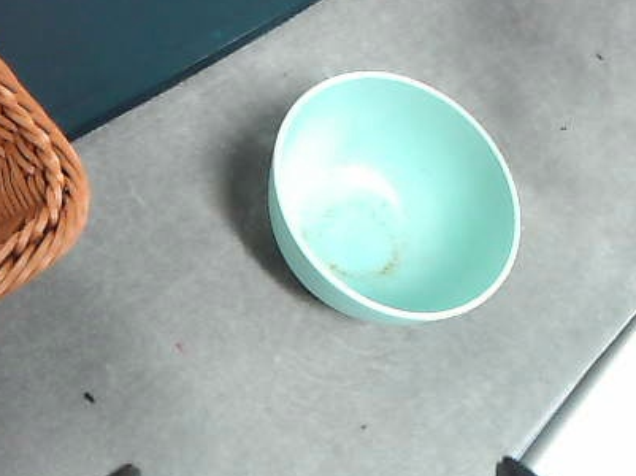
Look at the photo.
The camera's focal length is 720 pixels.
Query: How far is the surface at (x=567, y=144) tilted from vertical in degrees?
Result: Approx. 90 degrees.
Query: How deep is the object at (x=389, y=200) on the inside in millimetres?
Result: Approx. 55 millimetres.
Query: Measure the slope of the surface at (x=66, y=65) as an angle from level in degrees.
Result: Approx. 0 degrees.
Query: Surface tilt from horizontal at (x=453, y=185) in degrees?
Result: Approx. 70 degrees.
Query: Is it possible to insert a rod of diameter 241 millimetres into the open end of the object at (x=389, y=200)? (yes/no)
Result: No.
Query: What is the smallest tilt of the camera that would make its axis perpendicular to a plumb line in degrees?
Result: Approx. 58 degrees.
